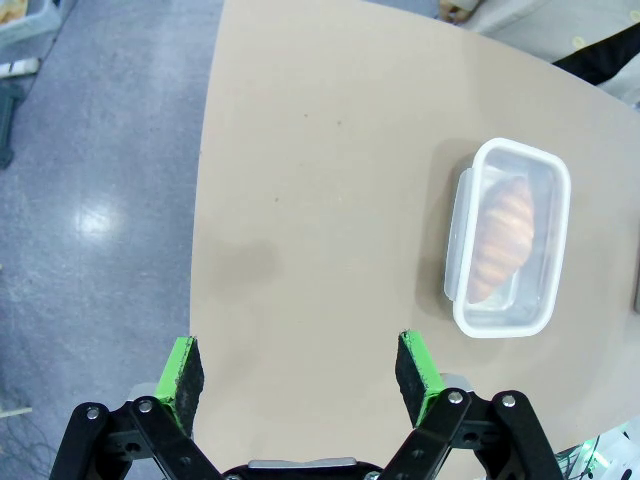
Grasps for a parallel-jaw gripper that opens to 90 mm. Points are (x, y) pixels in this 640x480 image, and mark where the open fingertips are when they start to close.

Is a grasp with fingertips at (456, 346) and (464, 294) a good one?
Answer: No

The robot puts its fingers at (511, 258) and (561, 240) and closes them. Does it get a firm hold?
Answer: Yes

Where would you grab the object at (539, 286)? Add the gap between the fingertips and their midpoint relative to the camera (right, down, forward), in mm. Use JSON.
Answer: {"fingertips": [[435, 237], [474, 244]], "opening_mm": 49, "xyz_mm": [143, -4, 363]}

